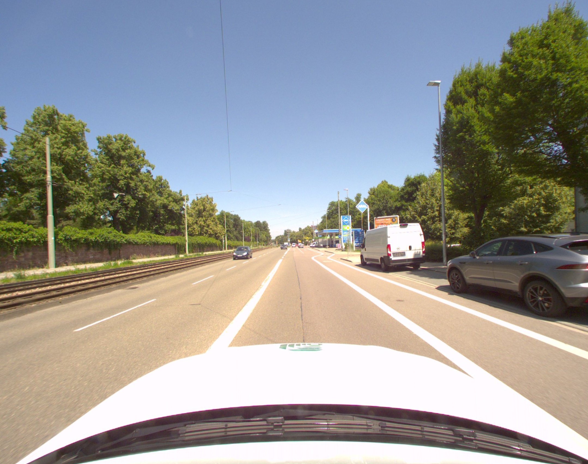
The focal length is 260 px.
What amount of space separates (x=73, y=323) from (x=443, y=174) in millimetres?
16725

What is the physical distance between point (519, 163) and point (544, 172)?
0.84 meters

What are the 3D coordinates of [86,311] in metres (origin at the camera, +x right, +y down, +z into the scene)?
(-5.43, 2.08, 6.92)

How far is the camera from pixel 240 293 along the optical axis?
8314 millimetres

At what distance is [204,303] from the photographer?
276 inches

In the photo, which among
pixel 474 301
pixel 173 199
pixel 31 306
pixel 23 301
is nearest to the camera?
pixel 474 301

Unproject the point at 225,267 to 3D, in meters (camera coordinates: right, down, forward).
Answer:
(-4.96, 2.55, 19.25)

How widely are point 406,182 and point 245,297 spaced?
40.1m

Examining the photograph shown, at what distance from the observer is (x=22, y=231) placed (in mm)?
18953

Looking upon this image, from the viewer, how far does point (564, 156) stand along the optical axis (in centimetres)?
884

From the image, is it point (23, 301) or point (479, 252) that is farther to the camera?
point (23, 301)

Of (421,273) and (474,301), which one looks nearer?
(474,301)

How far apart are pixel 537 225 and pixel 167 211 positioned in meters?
51.0

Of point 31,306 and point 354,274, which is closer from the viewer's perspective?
point 31,306

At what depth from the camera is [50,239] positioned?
812 inches

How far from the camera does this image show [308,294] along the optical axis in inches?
309

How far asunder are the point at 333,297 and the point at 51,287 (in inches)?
512

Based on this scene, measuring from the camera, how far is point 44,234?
67.5 feet

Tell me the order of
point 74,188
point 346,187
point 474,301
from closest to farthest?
1. point 474,301
2. point 74,188
3. point 346,187

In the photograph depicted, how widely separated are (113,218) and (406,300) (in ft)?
159

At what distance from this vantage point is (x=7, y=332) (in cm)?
542

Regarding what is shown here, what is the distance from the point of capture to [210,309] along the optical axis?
6330 millimetres

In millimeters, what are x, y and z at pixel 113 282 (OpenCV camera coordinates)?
(-9292, 2572, 13686)
